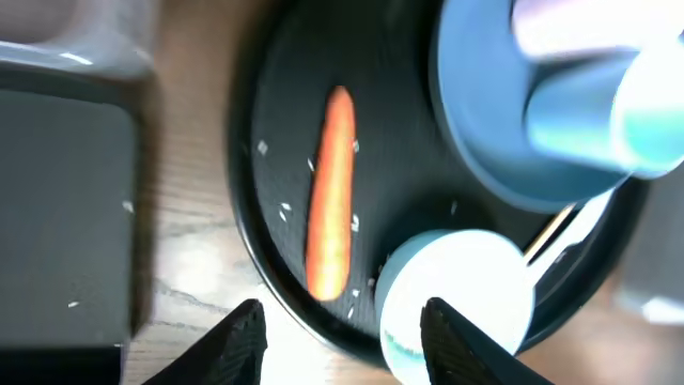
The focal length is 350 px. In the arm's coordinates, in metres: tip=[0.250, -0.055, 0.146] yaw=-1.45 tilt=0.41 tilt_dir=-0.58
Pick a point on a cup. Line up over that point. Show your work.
Cup: at (604, 122)
Going straight down, the gripper lands at: (283, 209)
Gap right in the image ~ 0.178 m
Gap up in the image ~ 0.062 m
Image right, in the arm's axes = (cos(yaw), sin(yaw)) = (cos(-1.45), sin(-1.45)) = (0.121, -0.993)
Image up, in the arm's axes = (-sin(yaw), cos(yaw)) = (0.993, 0.121)
Move = gap right * image right + gap up * image up = 0.178 * (0.121, -0.993) + 0.062 * (0.993, 0.121) = (0.083, -0.169) m
New position = tip + move = (0.250, -0.055) + (0.083, -0.169) = (0.333, -0.224) m
Length of the move = sqrt(0.083**2 + (-0.169)**2) = 0.188 m
Lined up before moving (within 0.02 m)? 0.188 >= 0.02, so no
